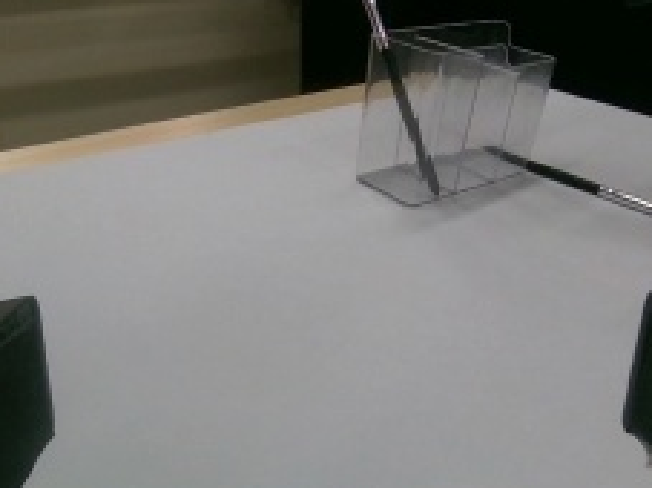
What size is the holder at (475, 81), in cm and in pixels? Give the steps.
Physical span ≈ 12.4 cm
Opposite edges: (447, 197), (465, 23)
Span in the image = sqrt((465 - 447)^2 + (197 - 23)^2) = 175 px
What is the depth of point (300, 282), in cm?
32.9
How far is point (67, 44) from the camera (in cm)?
143.9
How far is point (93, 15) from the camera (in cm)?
144.4
